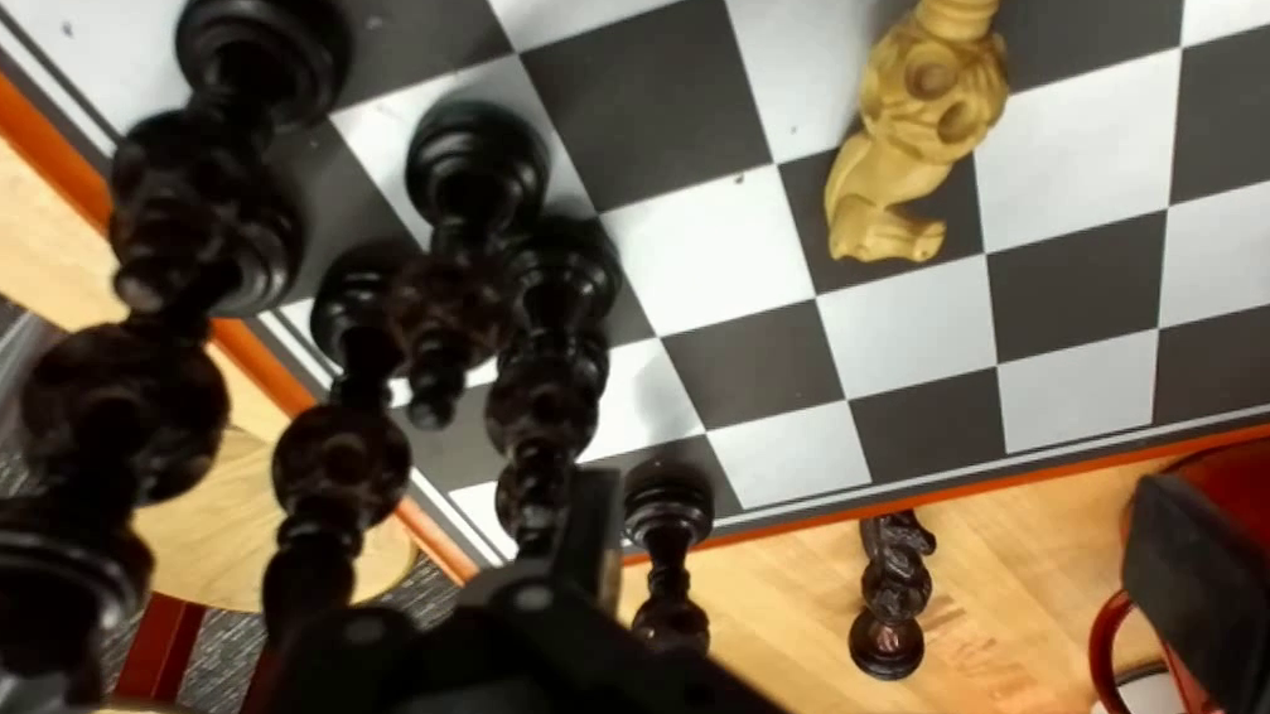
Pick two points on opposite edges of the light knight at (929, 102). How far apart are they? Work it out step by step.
Real size ≈ 2.3 cm
Opposite edges: (862, 80), (994, 124)
Apparent size = √((994 - 862)² + (124 - 80)²) = 139 px
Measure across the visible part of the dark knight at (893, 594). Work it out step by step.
Real size ≈ 2.4 cm
Opposite edges: (861, 591), (929, 598)
Apparent size = √((929 - 861)² + (598 - 591)²) = 68 px
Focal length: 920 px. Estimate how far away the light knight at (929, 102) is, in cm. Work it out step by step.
Depth = focal length × real size / apparent size = 920 × 2.3 / 139 = 15.2 cm
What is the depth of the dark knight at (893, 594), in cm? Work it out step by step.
Depth = focal length × real size / apparent size = 920 × 2.4 / 68 = 32.5 cm
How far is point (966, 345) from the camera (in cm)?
23.1
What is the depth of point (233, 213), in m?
0.131
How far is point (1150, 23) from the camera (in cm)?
16.9
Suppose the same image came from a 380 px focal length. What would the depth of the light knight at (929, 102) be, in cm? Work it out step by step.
Depth = focal length × real size / apparent size = 380 × 2.3 / 139 = 6.3 cm
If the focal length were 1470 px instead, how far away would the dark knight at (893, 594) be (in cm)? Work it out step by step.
Depth = focal length × real size / apparent size = 1470 × 2.4 / 68 = 51.9 cm
